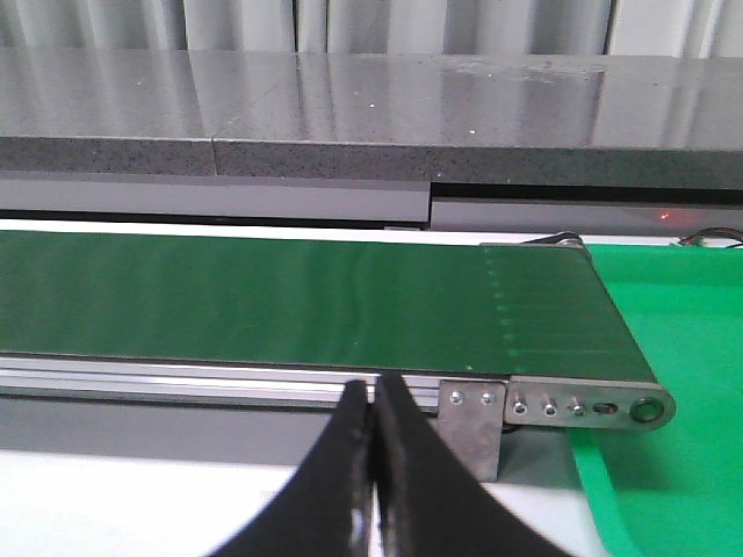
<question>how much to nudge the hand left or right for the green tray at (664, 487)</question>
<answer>Right: 15.4 cm</answer>
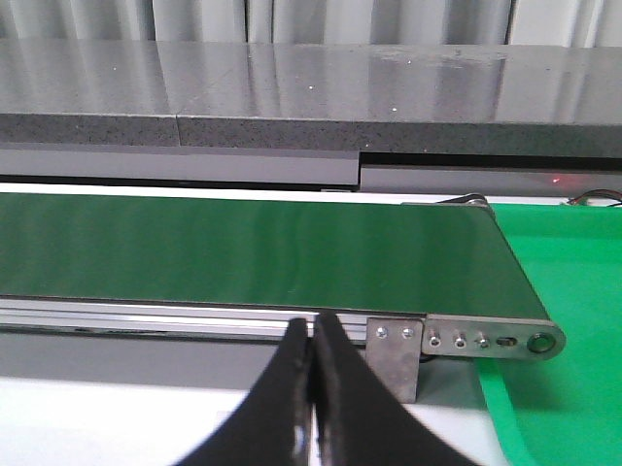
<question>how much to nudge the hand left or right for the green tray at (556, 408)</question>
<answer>Right: 15.3 cm</answer>
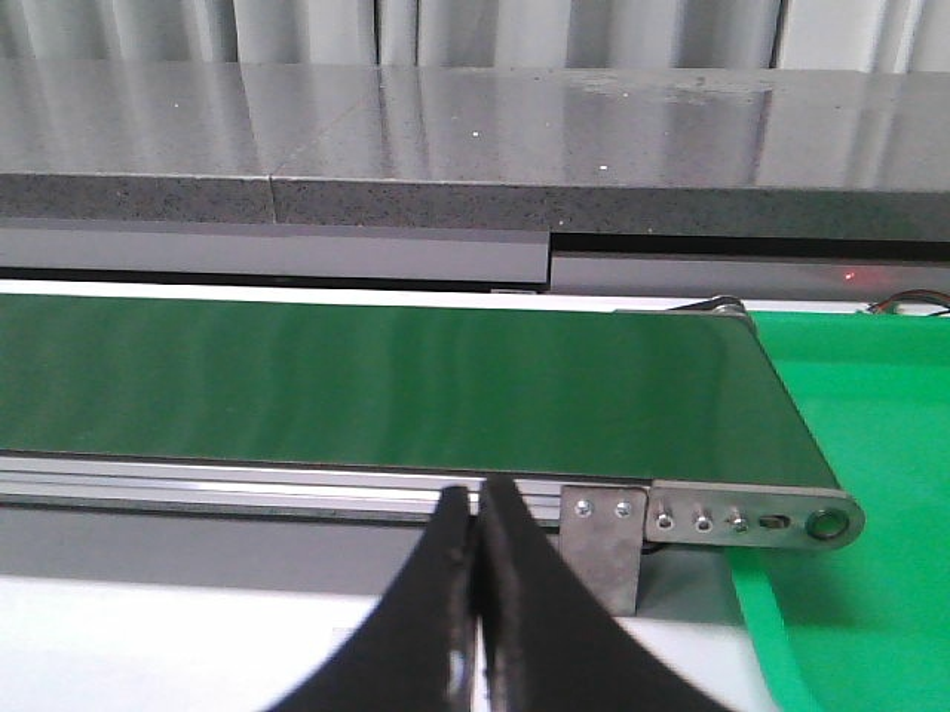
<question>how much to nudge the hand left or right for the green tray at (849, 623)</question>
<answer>Right: 15.3 cm</answer>
